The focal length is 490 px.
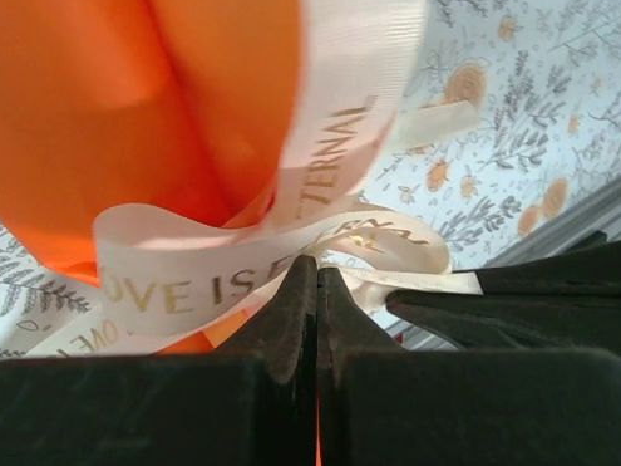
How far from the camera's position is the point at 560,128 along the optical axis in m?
0.399

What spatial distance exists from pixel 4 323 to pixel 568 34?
0.402 metres

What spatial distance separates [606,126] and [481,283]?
1.252 ft

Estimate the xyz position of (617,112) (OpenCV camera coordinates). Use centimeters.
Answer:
(29.1, -11.4, 45.4)

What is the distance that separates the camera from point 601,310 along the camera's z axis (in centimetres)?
14.1

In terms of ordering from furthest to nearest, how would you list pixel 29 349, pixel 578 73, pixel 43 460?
pixel 578 73 → pixel 29 349 → pixel 43 460

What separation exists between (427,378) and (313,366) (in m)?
0.054

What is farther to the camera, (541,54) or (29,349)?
(541,54)

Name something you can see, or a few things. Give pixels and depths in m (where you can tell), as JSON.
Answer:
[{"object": "ribbon", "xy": [185, 281], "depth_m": 0.138}, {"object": "paper", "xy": [106, 70]}, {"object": "desk", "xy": [545, 57], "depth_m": 0.352}]

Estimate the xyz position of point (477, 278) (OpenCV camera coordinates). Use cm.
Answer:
(5.5, 1.5, 16.1)

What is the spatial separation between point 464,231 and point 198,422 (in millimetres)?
358

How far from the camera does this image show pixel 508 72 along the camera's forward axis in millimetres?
332

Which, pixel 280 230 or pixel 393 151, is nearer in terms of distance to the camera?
pixel 280 230

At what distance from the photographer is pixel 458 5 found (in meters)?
0.282

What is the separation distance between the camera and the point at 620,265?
145 millimetres

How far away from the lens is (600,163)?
0.467 metres

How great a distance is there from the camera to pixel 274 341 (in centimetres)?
8.6

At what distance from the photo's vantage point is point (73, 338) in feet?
0.675
